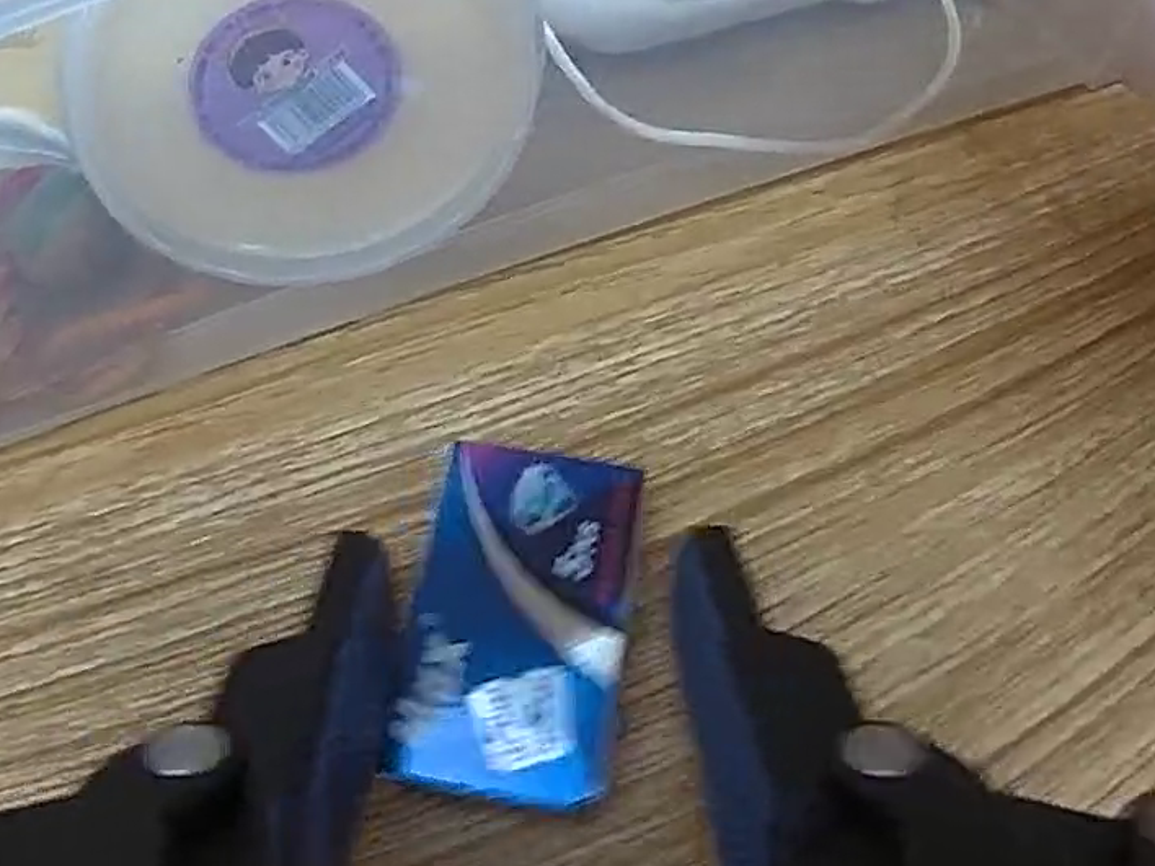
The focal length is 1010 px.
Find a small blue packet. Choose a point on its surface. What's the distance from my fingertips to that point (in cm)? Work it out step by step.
Where the fingertips would meet: pixel (536, 574), depth ≈ 13.1 cm
Small blue packet: pixel (516, 643), depth ≈ 11.6 cm
Ahead = object depth − fingertip depth = 11.6 − 13.1 = -1.5 cm
Right of the fingertips ≈ -0.2 cm
Down from the fingertips ≈ 0.5 cm
Distance = √(ahead² + right² + down²) = √((-1.5)² + (-0.2)² + 0.5²) = 1.6 cm
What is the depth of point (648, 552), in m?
0.13
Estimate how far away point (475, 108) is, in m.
0.13
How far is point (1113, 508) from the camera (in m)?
0.13
